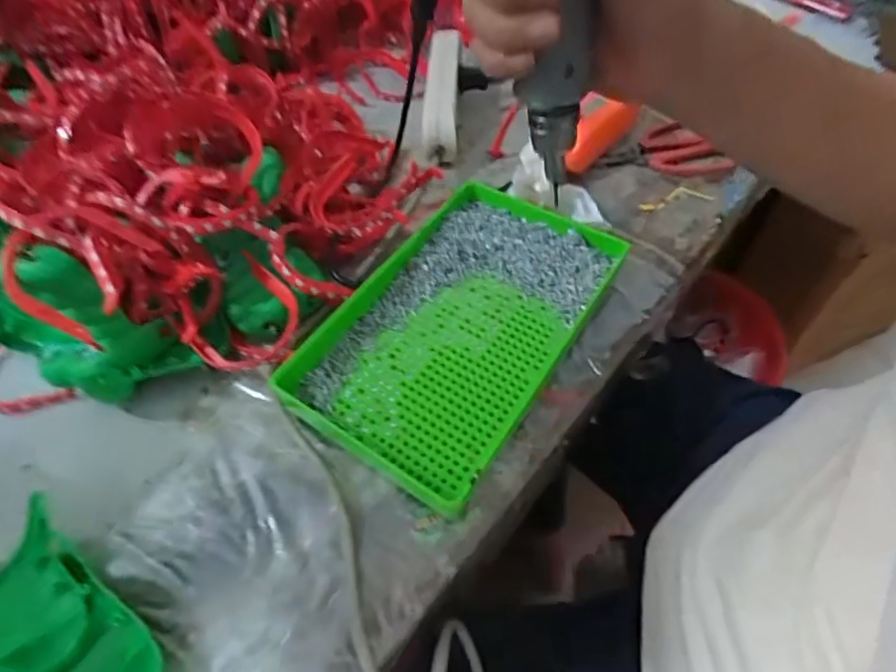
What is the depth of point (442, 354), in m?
0.413
